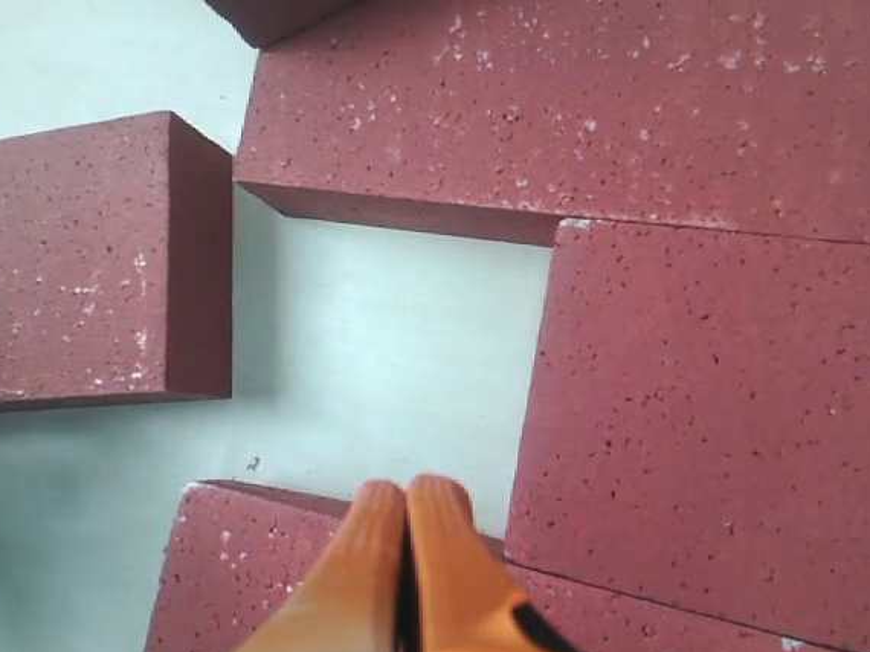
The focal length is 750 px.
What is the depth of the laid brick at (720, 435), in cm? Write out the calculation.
Actual size: about 11.8 cm
Edges: (703, 613), (741, 233)
Apparent size = sqrt((741 - 703)^2 + (613 - 233)^2) = 382 px
Distance = focal length * actual size / apparent size = 750 * 11.8 / 382 = 23.2 cm
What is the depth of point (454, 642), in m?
0.07
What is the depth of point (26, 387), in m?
0.32
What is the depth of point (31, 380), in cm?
31.7
